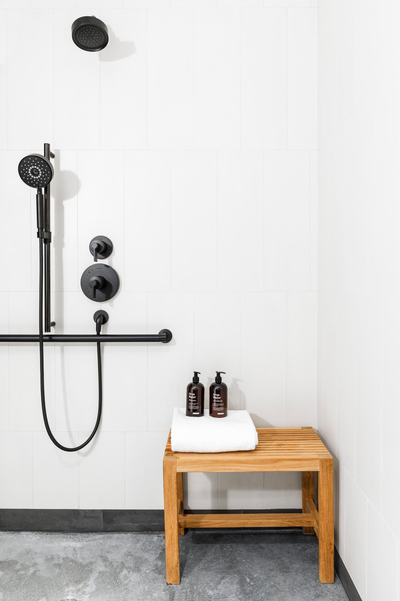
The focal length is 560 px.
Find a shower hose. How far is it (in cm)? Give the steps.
Position in the image: (42, 362)
Opposite edges: (39, 238), (80, 449)
Span in the image = √((80 − 39)² + (449 − 238)²) = 215 px
True span ≈ 75.3 cm
Depth = focal length × true span / span in the image = 560 × 75.3 / 215 = 196.1 cm
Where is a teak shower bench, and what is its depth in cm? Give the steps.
Position in the image: (256, 460)
Opposite edges: (164, 503), (332, 481)
Span in the image = √((332 − 164)² + (503 − 481)²) = 169 px
True span ≈ 52.9 cm
Depth = focal length × true span / span in the image = 560 × 52.9 / 169 = 175.3 cm
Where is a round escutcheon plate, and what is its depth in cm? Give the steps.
Position in the image: (107, 280)
Opposite edges: (85, 269), (114, 295)
Span in the image = √((114 − 85)² + (295 − 269)²) = 39 px
True span ≈ 14.2 cm
Depth = focal length × true span / span in the image = 560 × 14.2 / 39 = 203.9 cm
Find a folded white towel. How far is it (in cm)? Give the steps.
Position in the image: (213, 433)
Opposite edges: (171, 433), (256, 433)
Span in the image = 256 − 171 = 85 px
True span ≈ 26.7 cm
Depth = focal length × true span / span in the image = 560 × 26.7 / 85 = 175.9 cm
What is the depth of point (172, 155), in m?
2.006
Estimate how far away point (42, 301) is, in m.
1.963
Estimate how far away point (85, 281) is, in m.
2.006
